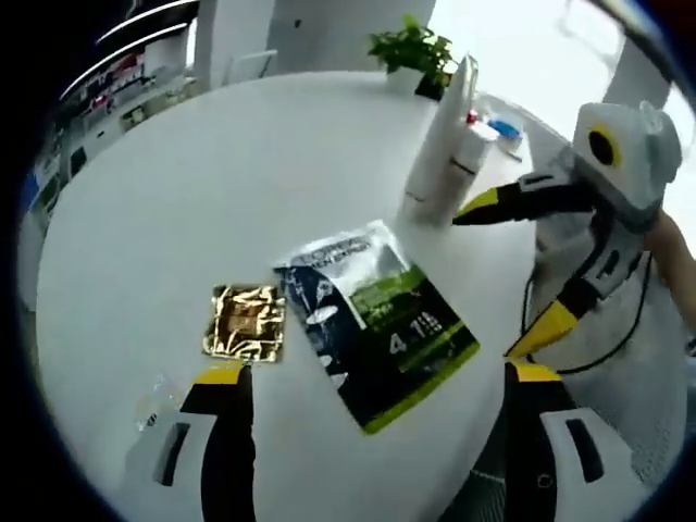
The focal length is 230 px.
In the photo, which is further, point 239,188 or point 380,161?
point 380,161

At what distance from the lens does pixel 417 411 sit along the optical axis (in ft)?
0.46

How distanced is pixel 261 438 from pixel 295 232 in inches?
7.05

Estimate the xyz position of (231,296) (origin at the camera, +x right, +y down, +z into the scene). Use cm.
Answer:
(-11.2, 2.3, 16.0)

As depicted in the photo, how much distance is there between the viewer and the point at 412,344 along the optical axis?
0.17 m

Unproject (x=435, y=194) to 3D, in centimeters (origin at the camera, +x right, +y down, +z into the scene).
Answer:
(6.7, -7.6, 22.1)

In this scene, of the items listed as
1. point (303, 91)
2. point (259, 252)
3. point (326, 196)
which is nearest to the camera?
point (259, 252)

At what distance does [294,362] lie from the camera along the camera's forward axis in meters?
0.14

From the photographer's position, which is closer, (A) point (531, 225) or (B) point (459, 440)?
(B) point (459, 440)

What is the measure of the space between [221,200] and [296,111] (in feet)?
1.10

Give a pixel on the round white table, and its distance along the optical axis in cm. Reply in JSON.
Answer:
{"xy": [218, 185], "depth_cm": 23.1}

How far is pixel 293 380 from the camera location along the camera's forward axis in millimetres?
138

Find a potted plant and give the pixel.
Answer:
(413, 49)

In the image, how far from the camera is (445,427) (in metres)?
0.14

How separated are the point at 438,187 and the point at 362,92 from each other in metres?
0.66

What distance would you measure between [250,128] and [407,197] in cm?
34.2

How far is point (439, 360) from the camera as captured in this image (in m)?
0.17

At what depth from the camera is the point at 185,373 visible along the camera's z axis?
116 millimetres

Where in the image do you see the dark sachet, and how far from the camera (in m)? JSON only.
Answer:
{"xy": [375, 327], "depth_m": 0.171}

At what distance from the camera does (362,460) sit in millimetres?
114
